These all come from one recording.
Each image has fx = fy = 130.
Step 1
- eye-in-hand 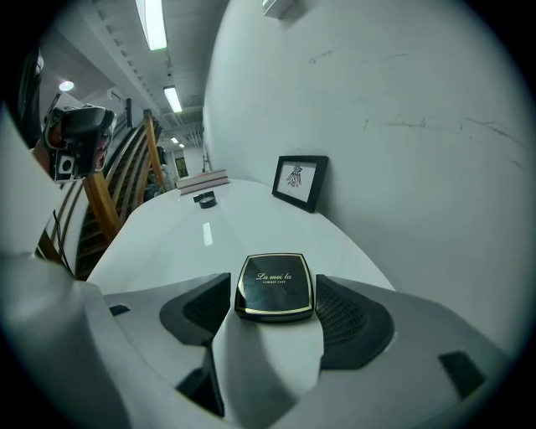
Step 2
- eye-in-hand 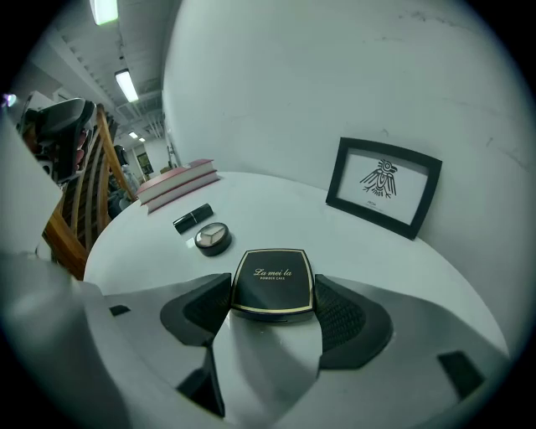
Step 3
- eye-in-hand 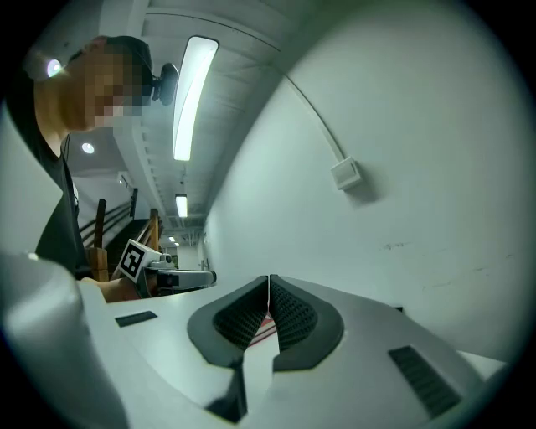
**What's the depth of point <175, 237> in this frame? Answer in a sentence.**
Point <175, 237> lies at roughly 159.2 inches from the camera.

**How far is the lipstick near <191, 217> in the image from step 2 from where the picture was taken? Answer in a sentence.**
In camera coordinates, the lipstick near <191, 217> in the image from step 2 has a depth of 8.2 inches.

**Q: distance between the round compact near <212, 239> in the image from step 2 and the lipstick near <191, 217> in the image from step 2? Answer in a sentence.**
The round compact near <212, 239> in the image from step 2 and the lipstick near <191, 217> in the image from step 2 are 3.5 inches apart.

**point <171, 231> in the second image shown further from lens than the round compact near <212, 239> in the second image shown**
yes

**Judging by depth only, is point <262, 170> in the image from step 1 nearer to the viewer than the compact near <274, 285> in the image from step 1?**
no

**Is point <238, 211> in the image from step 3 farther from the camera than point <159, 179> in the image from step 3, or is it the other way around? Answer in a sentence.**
Of point <238, 211> in the image from step 3 and point <159, 179> in the image from step 3, the more distant from the viewpoint is point <159, 179> in the image from step 3.

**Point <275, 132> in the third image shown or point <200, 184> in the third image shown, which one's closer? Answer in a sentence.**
Looking at point <200, 184> in the third image shown and point <275, 132> in the third image shown, what sits nearer the lens is point <275, 132> in the third image shown.

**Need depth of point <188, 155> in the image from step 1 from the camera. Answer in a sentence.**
The camera is separated from point <188, 155> in the image from step 1 by 157.6 inches.

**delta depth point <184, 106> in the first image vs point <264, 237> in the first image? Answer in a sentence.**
Seen from the camera, point <184, 106> in the first image lies further off than point <264, 237> in the first image by about 81.7 inches.

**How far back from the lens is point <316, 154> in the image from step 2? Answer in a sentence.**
Point <316, 154> in the image from step 2 sits 9.1 inches from the camera.

